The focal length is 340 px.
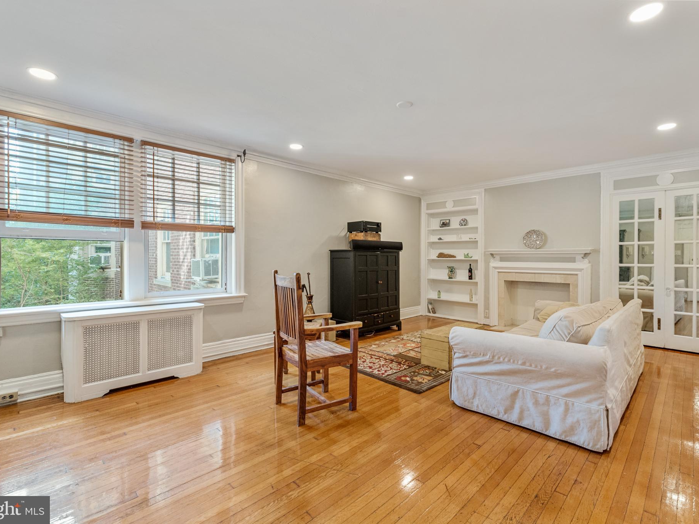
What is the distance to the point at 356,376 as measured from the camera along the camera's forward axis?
267 cm

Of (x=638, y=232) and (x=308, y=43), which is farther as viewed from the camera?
(x=638, y=232)

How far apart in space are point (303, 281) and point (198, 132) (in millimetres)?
2266

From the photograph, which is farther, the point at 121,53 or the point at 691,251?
the point at 691,251

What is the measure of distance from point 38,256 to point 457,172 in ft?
16.7

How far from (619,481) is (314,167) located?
4.55 m

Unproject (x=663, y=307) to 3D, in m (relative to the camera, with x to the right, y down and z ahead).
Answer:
(4.09, 0.60, 4.39)

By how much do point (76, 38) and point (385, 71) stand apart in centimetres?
195

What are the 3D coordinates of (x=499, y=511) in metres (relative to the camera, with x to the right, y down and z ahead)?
(0.73, 1.21, 1.66)

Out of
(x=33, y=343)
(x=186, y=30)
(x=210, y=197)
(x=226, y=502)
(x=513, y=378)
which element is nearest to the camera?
(x=226, y=502)

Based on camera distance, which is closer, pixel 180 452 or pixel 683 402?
pixel 180 452

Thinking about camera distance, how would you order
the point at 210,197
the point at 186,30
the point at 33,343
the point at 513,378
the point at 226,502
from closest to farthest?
the point at 226,502 < the point at 186,30 < the point at 513,378 < the point at 33,343 < the point at 210,197

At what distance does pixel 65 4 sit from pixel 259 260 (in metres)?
2.97

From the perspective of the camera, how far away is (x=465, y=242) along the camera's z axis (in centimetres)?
640

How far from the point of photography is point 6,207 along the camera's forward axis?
2.88 meters

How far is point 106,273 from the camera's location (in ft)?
11.4

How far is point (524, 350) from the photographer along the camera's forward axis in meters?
2.37

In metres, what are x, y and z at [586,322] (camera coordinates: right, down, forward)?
(1.68, 0.43, 2.41)

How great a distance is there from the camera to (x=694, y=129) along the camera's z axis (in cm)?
343

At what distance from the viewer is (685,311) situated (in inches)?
167

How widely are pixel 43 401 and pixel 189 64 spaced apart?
2.95 meters

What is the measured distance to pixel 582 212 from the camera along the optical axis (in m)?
4.95

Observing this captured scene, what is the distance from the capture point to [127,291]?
3530 millimetres
